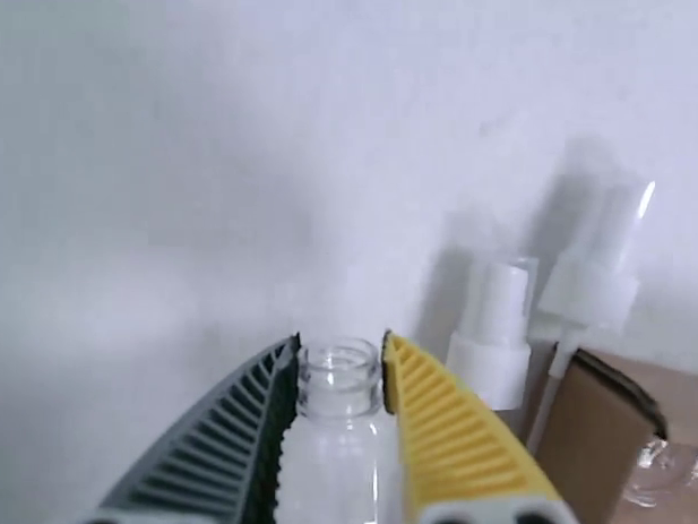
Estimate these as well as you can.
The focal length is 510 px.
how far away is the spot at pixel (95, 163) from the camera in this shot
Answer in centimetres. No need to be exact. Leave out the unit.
13
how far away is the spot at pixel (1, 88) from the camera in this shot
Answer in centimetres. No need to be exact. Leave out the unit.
12
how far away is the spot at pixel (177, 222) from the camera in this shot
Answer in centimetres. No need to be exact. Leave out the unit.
14
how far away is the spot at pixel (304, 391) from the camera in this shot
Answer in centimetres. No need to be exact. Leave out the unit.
12
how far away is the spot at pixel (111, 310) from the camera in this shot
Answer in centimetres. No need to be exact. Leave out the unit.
14
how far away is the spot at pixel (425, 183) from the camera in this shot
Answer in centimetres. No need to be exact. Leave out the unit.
14
